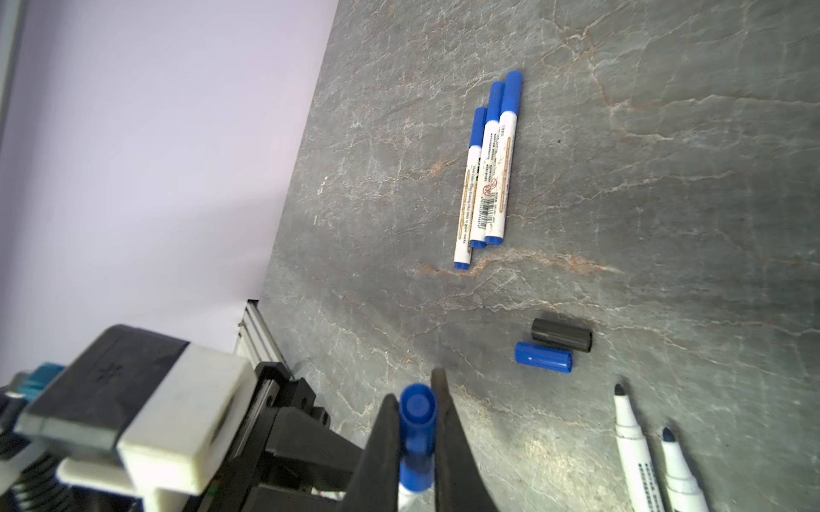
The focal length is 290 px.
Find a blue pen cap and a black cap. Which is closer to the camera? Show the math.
Blue pen cap: pixel (511, 100), depth ≈ 23.6 cm
Black cap: pixel (570, 338), depth ≈ 17.9 cm
Depths: 17.9 < 23.6
Answer: black cap
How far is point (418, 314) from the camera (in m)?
0.287
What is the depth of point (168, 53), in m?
0.478
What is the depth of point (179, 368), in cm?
9.0
